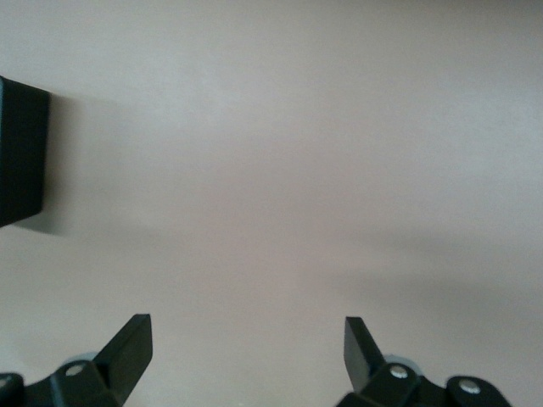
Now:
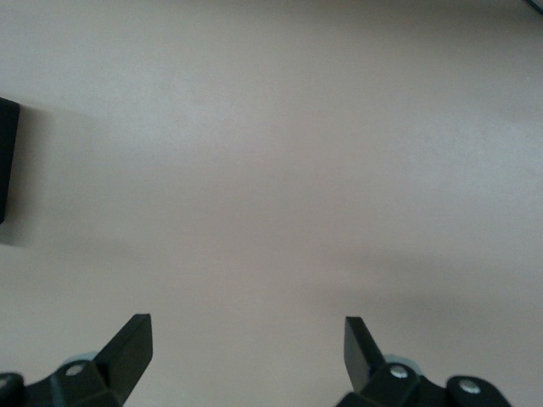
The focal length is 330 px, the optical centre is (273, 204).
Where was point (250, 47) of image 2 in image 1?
[279, 25]
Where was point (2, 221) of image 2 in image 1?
[40, 211]
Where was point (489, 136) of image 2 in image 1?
[540, 113]
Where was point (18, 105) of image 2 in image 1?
[47, 93]
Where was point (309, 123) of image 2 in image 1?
[341, 104]
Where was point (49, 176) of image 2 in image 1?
[81, 165]
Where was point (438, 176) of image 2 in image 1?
[480, 159]
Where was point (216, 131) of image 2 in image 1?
[244, 116]
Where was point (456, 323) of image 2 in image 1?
[496, 312]
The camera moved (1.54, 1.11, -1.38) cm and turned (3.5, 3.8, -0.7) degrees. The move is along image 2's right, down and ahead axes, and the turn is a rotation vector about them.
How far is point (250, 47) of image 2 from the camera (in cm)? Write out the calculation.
Same point in image 1: (279, 25)
Lens distortion: small
Corrected for the turn = (279, 25) rotated by (-3.5, -3.8, 0.7) degrees = (259, 50)
Disparity in x = 259 − 250 = 9 px, too small to triangulate
Depth ≈ 53.8 cm
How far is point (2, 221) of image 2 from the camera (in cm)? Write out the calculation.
Same point in image 1: (40, 211)
Lens distortion: small
Corrected for the turn = (40, 211) rotated by (-3.5, -3.8, 0.7) degrees = (5, 229)
Disparity in y = 229 − 221 = 8 px, too small to triangulate
Depth ≈ 58.8 cm
